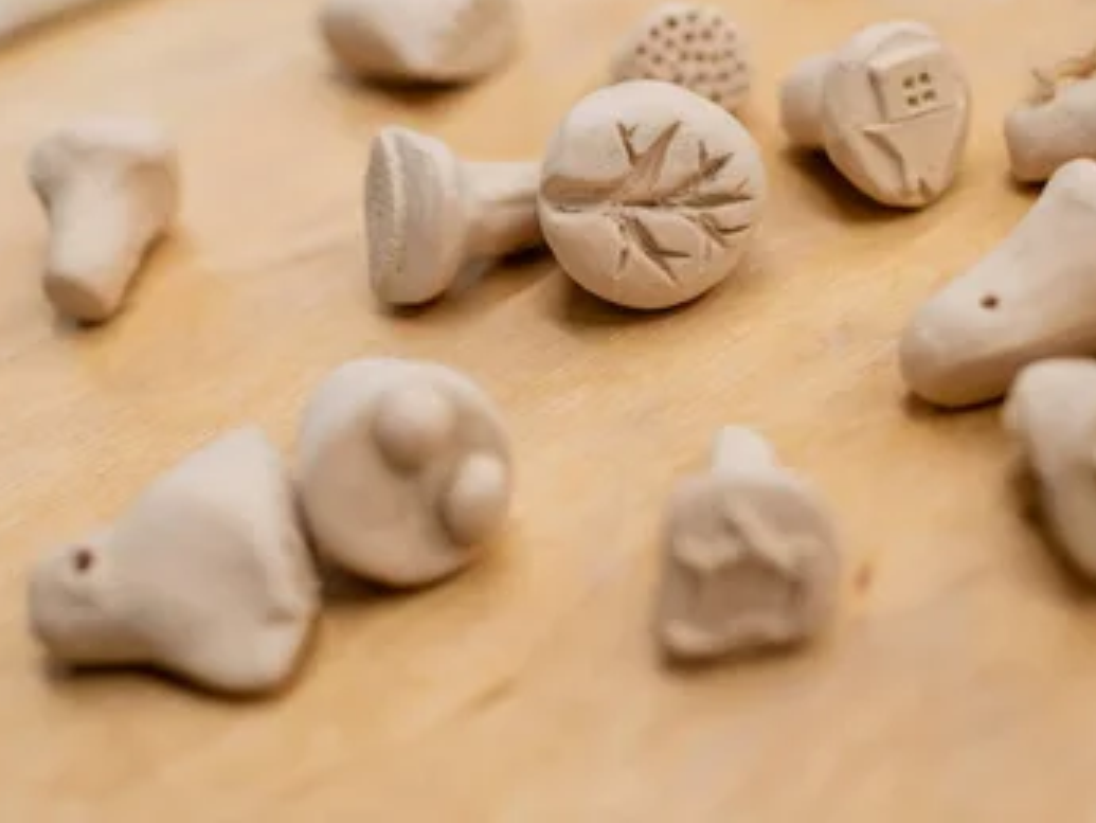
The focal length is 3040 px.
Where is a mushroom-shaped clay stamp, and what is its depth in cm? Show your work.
Location: (189, 576)
Edges: (42, 640), (300, 529)
Size in pixels = sqrt((300 - 42)**2 + (640 - 529)**2) = 281 px
Real size ~ 4.6 cm
Distance = focal length * real size / size in pixels = 3040 * 4.6 / 281 = 49.8 cm
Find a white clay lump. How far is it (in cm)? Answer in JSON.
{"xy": [1053, 290], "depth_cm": 52.5}
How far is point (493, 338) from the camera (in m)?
0.568
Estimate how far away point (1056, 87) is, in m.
0.585
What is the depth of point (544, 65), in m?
0.650
